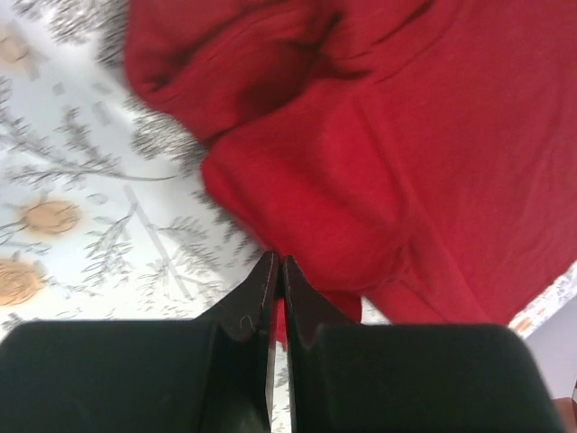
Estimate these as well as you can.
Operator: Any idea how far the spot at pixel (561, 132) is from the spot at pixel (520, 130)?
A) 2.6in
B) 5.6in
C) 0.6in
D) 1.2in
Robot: A)
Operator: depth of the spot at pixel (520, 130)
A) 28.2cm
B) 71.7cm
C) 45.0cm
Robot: A)
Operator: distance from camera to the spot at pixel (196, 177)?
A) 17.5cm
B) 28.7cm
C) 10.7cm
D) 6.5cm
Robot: A)
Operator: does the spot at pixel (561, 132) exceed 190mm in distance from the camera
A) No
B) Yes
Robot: B)
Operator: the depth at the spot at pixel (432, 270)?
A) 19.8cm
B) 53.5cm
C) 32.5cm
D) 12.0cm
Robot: C)
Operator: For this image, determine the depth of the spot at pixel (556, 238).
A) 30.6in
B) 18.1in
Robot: B)
